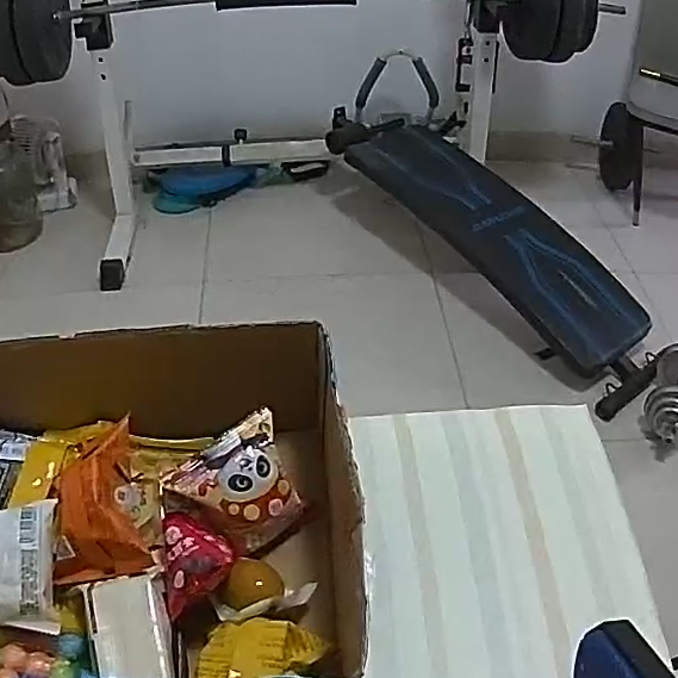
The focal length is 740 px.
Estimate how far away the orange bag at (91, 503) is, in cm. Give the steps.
Physical size ≈ 8.0 cm
Opposite edges: (82, 451), (105, 578)
Apparent size = √((105 - 82)² + (578 - 451)²) = 129 px
Depth = focal length · physical size / apparent size = 740 · 8.0 / 129 = 45.9 cm
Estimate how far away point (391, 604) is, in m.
0.474
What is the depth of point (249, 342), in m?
0.489
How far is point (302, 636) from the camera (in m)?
0.416
